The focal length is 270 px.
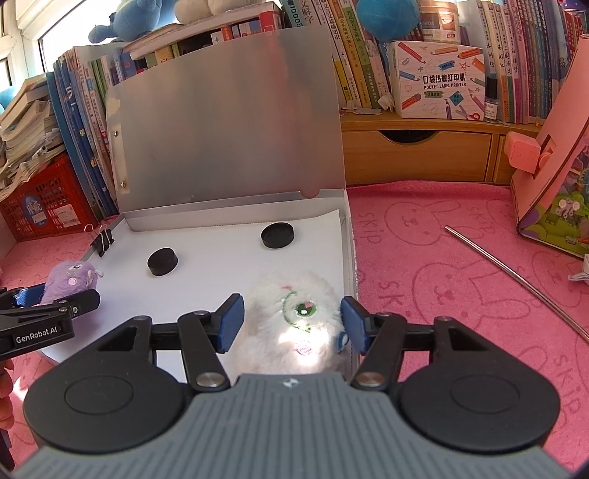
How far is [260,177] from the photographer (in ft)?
0.987

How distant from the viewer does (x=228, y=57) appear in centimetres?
25.7

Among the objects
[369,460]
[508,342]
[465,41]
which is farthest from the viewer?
[465,41]

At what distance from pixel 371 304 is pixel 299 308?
0.074m

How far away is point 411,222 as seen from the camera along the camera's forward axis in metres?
0.271

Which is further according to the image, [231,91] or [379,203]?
[379,203]

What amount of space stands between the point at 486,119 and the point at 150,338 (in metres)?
0.386

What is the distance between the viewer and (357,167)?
316 millimetres

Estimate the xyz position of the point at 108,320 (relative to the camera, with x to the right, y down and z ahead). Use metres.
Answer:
(-0.179, 0.083, 0.215)

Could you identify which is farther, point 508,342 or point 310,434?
point 508,342

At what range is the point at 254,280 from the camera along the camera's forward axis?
235 millimetres

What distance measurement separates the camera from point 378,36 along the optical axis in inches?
9.79

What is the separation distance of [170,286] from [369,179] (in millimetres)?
255

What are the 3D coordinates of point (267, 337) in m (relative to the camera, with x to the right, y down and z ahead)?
(-0.013, 0.057, 0.145)

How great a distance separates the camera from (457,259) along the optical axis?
0.717ft

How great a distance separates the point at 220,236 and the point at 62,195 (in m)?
0.333

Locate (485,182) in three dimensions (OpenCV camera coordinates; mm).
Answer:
(260, -71, 297)

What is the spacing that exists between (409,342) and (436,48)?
310 millimetres

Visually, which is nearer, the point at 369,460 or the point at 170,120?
the point at 369,460

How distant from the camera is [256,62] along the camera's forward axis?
25.5cm

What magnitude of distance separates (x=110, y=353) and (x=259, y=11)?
0.337 metres

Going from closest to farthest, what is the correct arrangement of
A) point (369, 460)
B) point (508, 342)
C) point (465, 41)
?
point (369, 460)
point (508, 342)
point (465, 41)

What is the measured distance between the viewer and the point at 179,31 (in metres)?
0.251
